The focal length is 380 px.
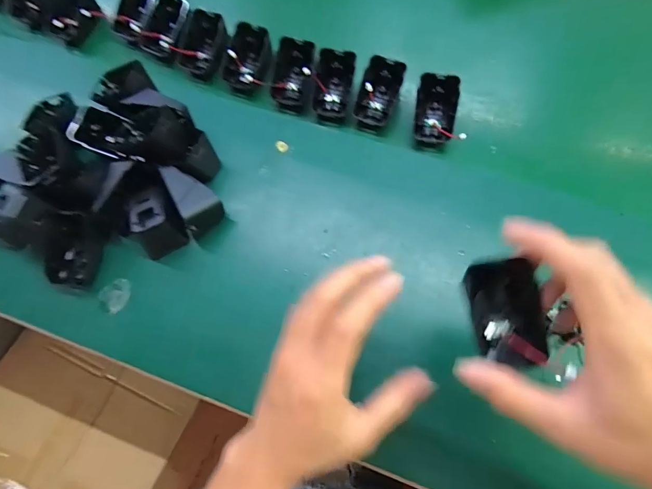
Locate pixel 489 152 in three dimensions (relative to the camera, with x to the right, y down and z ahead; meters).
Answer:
(0.179, -0.099, 0.402)

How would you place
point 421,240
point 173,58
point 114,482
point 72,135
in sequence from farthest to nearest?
1. point 114,482
2. point 173,58
3. point 72,135
4. point 421,240

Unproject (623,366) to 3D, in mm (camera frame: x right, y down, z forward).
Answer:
(140, 57, 163)

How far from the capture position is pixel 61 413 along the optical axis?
676 mm

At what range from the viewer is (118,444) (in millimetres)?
639

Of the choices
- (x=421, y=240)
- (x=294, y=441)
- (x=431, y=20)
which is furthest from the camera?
(x=431, y=20)

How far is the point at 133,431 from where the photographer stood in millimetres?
651

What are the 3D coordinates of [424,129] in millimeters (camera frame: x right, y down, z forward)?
(109, -124, 410)

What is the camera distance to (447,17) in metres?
0.78

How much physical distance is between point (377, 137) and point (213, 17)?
0.23 meters

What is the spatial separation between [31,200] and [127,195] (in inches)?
3.06

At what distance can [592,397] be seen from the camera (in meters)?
0.17

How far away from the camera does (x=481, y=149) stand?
0.41m

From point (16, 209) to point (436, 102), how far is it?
40.7 cm

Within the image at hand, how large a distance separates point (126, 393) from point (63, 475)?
5.61 inches

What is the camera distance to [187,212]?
35.5 cm

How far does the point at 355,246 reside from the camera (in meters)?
0.36

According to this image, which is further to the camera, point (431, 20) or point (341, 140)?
point (431, 20)

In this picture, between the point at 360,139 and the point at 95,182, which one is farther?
the point at 360,139

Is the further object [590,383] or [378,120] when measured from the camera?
[378,120]

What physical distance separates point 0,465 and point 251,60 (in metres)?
0.75

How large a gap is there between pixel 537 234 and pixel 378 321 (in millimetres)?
183

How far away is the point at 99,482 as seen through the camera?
60.7cm
